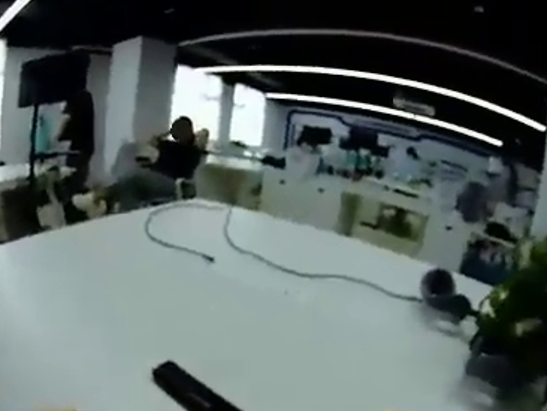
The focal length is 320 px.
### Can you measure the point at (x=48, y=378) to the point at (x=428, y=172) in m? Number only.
5.76

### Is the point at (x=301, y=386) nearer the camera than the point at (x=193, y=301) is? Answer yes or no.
yes

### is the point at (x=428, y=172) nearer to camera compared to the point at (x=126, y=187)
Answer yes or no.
no

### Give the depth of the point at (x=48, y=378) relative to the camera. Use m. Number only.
0.27

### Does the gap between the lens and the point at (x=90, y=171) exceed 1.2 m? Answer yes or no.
yes

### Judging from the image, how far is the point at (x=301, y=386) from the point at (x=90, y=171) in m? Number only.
2.52

